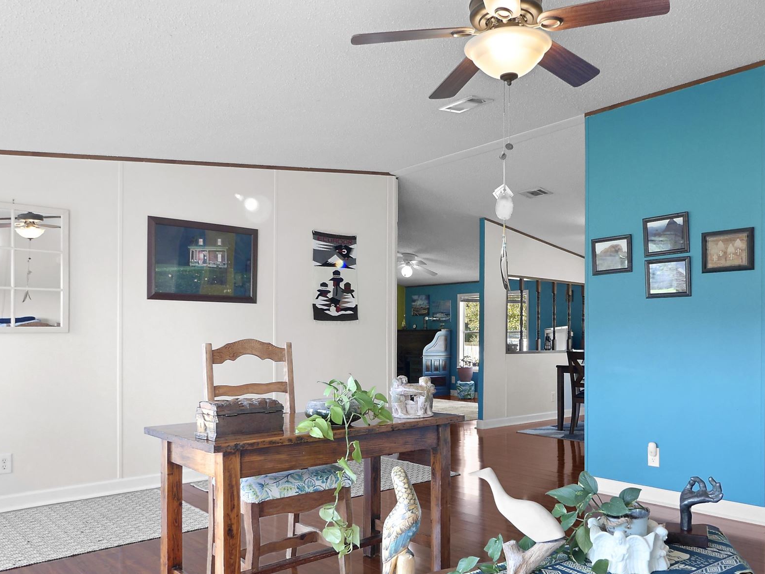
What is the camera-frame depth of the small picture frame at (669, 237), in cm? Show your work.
Edges: (643, 234), (689, 234)
Real size across the view ≈ 30.7 cm
Size in the image = 689 - 643 = 46 px
Focal length ≈ 610 px
Distance from the camera = focal length * real size / size in the image = 610 * 30.7 / 46 = 407.1 cm
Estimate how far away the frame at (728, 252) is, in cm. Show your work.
Edges: (702, 249), (754, 249)
Real size across the view ≈ 33.0 cm
Size in the image = 754 - 702 = 52 px
Distance from the camera = focal length * real size / size in the image = 610 * 33.0 / 52 = 387.1 cm
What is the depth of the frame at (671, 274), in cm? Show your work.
Edges: (645, 276), (690, 276)
Real size across the view ≈ 30.2 cm
Size in the image = 690 - 645 = 45 px
Distance from the camera = focal length * real size / size in the image = 610 * 30.2 / 45 = 409.4 cm
